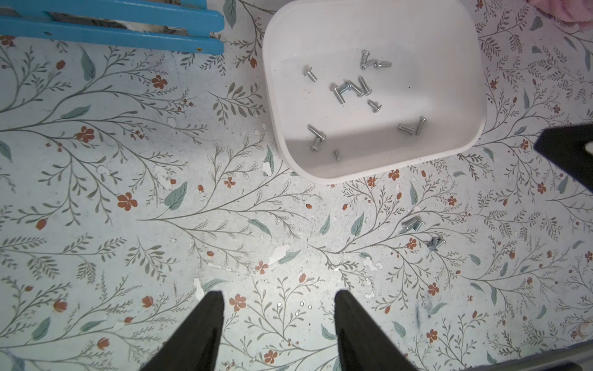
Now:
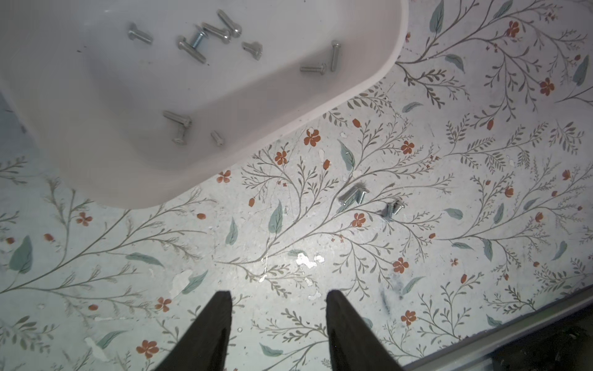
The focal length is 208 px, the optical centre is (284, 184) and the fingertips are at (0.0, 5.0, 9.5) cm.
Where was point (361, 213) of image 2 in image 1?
[414, 239]
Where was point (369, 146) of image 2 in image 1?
[428, 192]
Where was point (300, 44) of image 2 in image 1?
[402, 112]
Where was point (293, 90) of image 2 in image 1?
[391, 139]
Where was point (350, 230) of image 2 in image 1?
[405, 250]
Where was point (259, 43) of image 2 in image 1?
[379, 103]
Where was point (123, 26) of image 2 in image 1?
[302, 66]
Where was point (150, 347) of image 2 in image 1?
[240, 301]
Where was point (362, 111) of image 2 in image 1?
[428, 166]
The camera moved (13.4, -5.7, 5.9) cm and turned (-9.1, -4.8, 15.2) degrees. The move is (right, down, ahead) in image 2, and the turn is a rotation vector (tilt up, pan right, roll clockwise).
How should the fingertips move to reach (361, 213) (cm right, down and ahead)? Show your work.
In image 1: (414, 239)
Lens distortion: small
Without the rotation = (414, 239) rotated by (9.1, 4.8, -15.2) degrees = (443, 168)
Shift in x = 443 - 361 = 82 px
Pixels from centre = 443 - 284 = 159 px
Depth = (focal length * move right - pixels from centre * move ahead) / shift = (208 * 13.4 - 159 * 5.9) / 82 = (2787.2 - 938.1) / 82 = 1849.1 / 82 = 22.5 cm
Right of the camera: about 8.5 cm
Down from the camera: about 3.0 cm
From the fingertips = (right, down, depth) - fingertips = (8.5, 3.0, 22.5) - (0.0, 5.0, 9.5) = (8.5, -2.0, 13.0) cm
Would the fingertips close on that exact spot? no
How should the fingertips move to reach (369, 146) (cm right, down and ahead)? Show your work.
In image 1: (428, 192)
Lens distortion: small
Without the rotation = (428, 192) rotated by (9.1, 4.8, -15.2) degrees = (451, 115)
Shift in x = 451 - 369 = 82 px
Pixels from centre = 451 - 284 = 167 px
Depth = (focal length * move right - pixels from centre * move ahead) / shift = (208 * 13.4 - 167 * 5.9) / 82 = (2787.2 - 985.3) / 82 = 1801.9 / 82 = 22.0 cm
Right of the camera: about 9.0 cm
Down from the camera: about -3.7 cm
From the fingertips = (right, down, depth) - fingertips = (9.0, -3.7, 22.0) - (0.0, 5.0, 9.5) = (9.0, -8.7, 12.5) cm
Would the fingertips close on that exact spot? no
